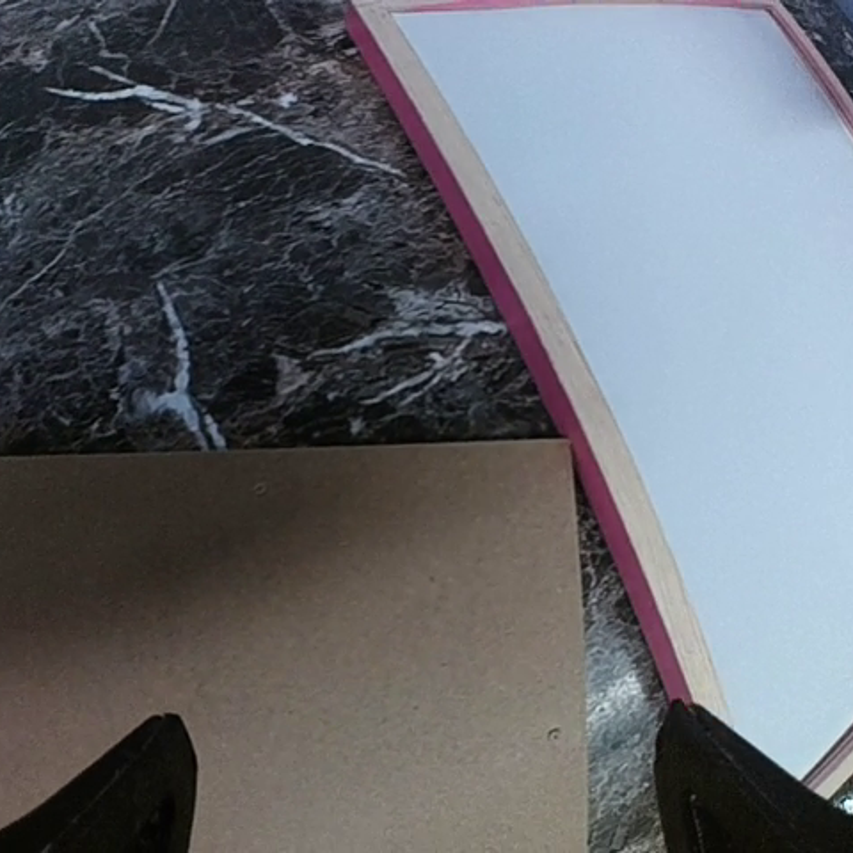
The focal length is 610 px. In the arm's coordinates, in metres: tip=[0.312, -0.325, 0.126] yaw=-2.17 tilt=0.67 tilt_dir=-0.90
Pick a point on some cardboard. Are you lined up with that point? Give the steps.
Cardboard: at (354, 621)
Going straight down, the gripper lands at: (353, 658)
Gap right in the image ≈ 0.000 m
Gap up in the image ≈ 0.014 m
Image right, in the arm's axes = (cos(yaw), sin(yaw)) = (cos(-2.17), sin(-2.17)) = (-0.564, -0.826)
Image up, in the arm's axes = (-sin(yaw), cos(yaw)) = (0.826, -0.564)
Move = gap right × image right + gap up × image up = 0.000 × (-0.564, -0.826) + 0.014 × (0.826, -0.564) = (0.012, -0.008) m
Goal = tip + move = (0.312, -0.325) + (0.012, -0.008) = (0.324, -0.333) m
Distance to move = √(0.012² + (-0.008)²) = 0.014 m
Lined up (within 0.02 m)? 0.014 < 0.02, so yes
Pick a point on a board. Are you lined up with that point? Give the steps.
Board: at (702, 247)
Going straight down, the gripper lands at: (353, 658)
Gap right in the image ≈ 0.165 m
Gap up in the image ≈ 0.173 m
Image right, in the arm's axes = (cos(yaw), sin(yaw)) = (cos(-2.17), sin(-2.17)) = (-0.564, -0.826)
Image up, in the arm's axes = (-sin(yaw), cos(yaw)) = (0.826, -0.564)
Move = gap right × image right + gap up × image up = 0.165 × (-0.564, -0.826) + 0.173 × (0.826, -0.564) = (0.050, -0.234) m
Goal = tip + move = (0.312, -0.325) + (0.050, -0.234) = (0.362, -0.559) m
Distance to move = √(0.050² + (-0.234)²) = 0.239 m
Lined up (within 0.02 m)? 0.239 ≥ 0.02, so no
